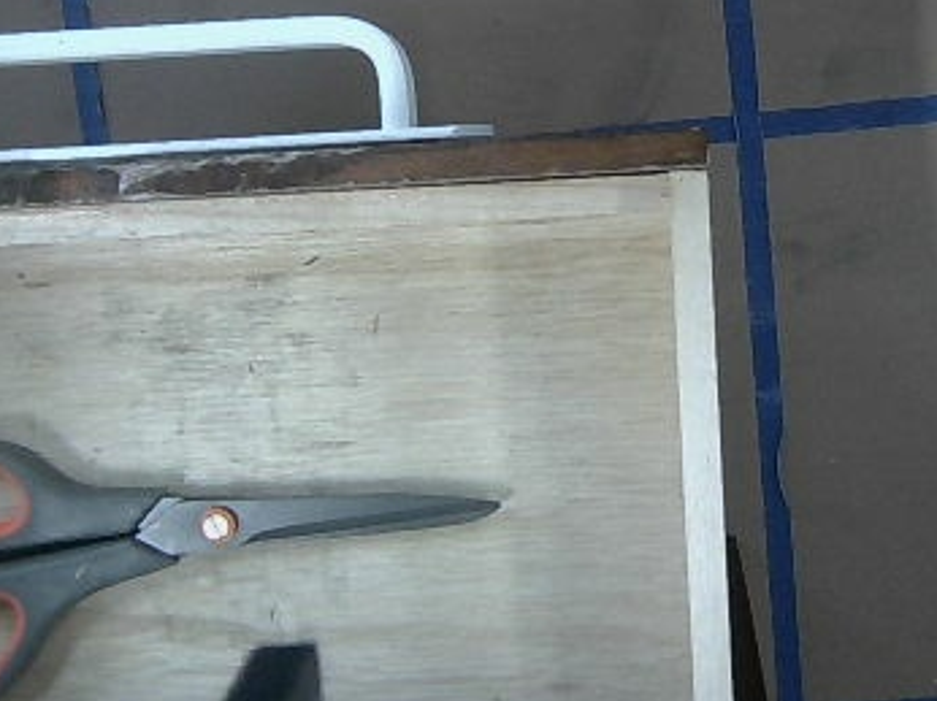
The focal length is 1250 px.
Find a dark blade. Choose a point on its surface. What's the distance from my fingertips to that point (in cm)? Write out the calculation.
Where the fingertips would meet: at (695, 665), depth ≈ 16.0 cm
Dark blade: at (182, 526), depth ≈ 36.5 cm
Forward = object depth − fingertip depth = 36.5 − 16.0 = 20.5 cm
Right of the fingertips ≈ -13.6 cm
Down from the fingertips ≈ 3.7 cm
Total distance = √(forward² + right² + down²) = √(20.5² + (-13.6)² + 3.7²) = 24.9 cm
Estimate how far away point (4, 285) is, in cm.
37.1
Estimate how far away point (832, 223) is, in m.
0.471
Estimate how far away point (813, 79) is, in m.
0.463
